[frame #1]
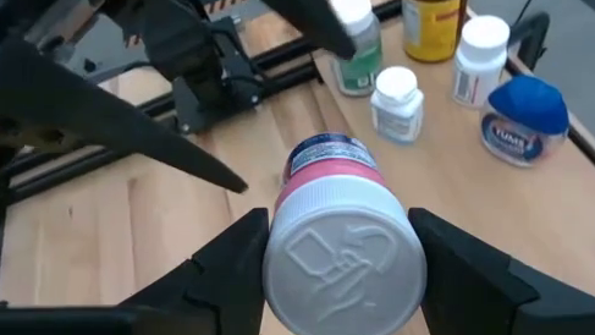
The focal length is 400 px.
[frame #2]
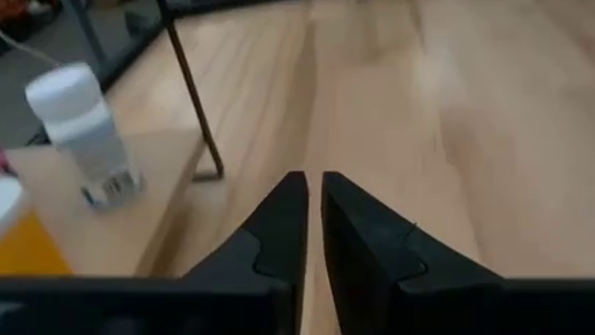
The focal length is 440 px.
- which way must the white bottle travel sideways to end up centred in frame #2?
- Right
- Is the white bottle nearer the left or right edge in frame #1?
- Right
